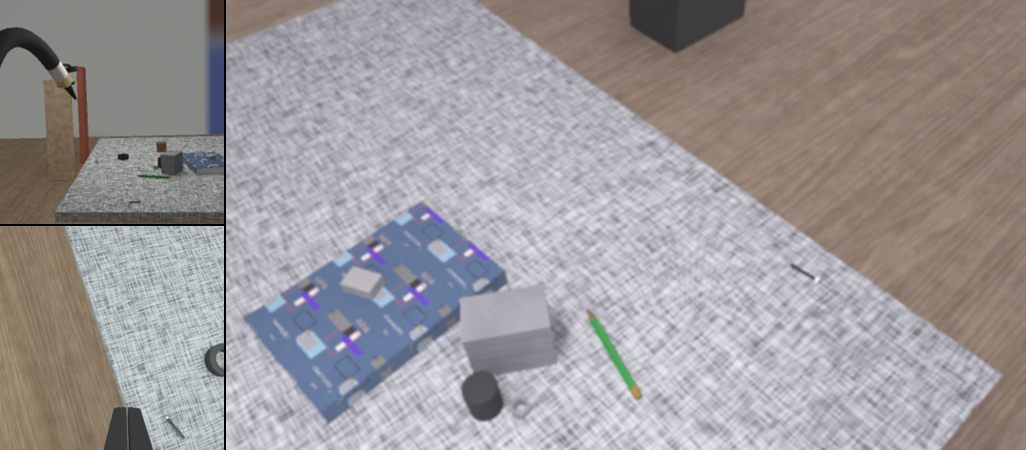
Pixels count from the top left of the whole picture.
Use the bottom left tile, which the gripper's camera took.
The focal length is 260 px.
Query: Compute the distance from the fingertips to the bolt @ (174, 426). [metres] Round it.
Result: 0.30 meters
